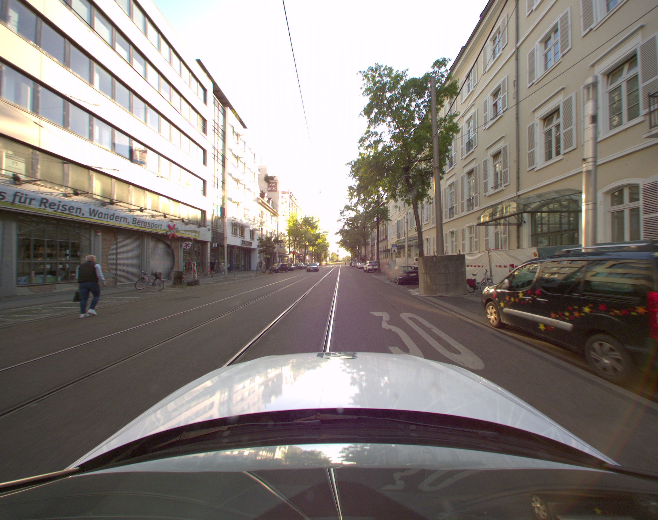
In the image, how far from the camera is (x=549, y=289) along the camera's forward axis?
4328 millimetres

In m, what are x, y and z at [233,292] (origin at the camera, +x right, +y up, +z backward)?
(-5.03, -1.66, -12.33)

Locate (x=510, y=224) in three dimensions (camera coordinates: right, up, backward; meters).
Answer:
(8.99, 1.73, -12.54)

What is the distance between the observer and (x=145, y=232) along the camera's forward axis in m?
18.0

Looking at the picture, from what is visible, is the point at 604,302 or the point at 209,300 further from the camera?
the point at 209,300

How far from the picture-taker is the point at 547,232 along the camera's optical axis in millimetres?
11124

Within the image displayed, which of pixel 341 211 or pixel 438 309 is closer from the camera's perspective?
pixel 438 309

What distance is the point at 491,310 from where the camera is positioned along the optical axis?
6052 millimetres

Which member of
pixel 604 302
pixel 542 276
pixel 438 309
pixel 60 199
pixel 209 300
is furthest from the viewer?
pixel 60 199

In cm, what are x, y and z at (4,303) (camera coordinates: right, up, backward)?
(-1218, -164, -912)

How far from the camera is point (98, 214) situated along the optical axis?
45.5ft

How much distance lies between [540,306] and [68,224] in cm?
2183

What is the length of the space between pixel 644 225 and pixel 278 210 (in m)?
52.5

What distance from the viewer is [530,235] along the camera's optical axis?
12.1 meters

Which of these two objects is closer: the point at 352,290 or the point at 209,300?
the point at 209,300

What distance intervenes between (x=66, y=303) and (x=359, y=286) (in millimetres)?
12917

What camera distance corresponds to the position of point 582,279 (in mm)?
3711

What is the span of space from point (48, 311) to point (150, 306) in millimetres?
2939

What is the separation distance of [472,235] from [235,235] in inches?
1078

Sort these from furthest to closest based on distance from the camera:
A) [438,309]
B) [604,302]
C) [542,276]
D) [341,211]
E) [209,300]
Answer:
[341,211] → [209,300] → [438,309] → [542,276] → [604,302]

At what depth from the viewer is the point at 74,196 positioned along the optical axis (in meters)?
12.6

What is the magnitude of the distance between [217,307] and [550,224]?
14.2 metres

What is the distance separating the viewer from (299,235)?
1983 inches
